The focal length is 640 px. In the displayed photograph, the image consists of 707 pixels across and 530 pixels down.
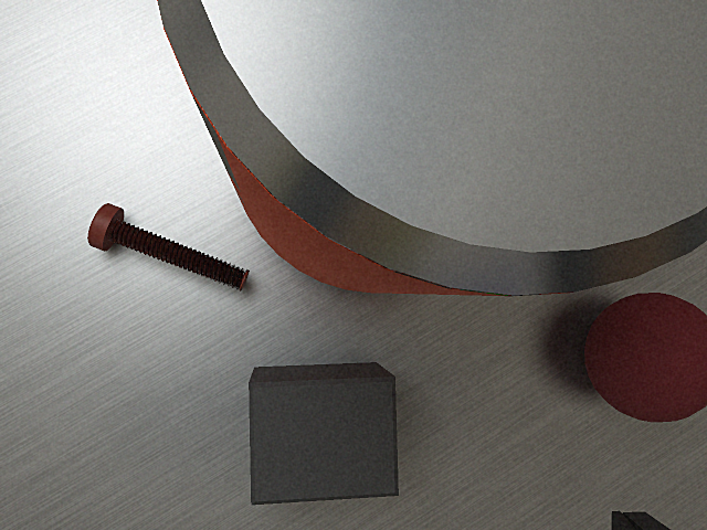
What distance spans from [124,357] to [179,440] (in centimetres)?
2.5

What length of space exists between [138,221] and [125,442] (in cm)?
5.6

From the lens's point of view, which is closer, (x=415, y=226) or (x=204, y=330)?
(x=415, y=226)

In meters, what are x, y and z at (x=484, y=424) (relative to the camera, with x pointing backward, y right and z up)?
(-0.170, 0.035, -0.043)

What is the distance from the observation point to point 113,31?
0.16m

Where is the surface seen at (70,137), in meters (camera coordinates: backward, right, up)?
(-0.161, -0.072, 0.032)

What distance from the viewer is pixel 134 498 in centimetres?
15.9

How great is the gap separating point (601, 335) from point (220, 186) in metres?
0.10

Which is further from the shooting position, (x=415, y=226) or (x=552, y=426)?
(x=552, y=426)

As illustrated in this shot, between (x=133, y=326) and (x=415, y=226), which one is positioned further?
(x=133, y=326)

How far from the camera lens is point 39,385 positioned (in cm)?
15.8

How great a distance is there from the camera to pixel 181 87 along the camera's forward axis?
0.17 meters

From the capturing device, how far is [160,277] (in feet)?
0.53

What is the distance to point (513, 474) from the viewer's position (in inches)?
6.71

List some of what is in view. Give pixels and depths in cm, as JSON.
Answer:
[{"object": "can", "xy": [457, 136], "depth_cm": 5.9}, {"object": "bolt", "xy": [158, 247], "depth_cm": 15.4}, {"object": "block", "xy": [323, 433], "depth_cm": 13.6}, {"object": "ball", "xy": [650, 357], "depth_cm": 14.5}]

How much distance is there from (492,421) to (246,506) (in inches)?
2.67

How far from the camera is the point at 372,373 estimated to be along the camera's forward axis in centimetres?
14.4

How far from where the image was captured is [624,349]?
0.487 ft
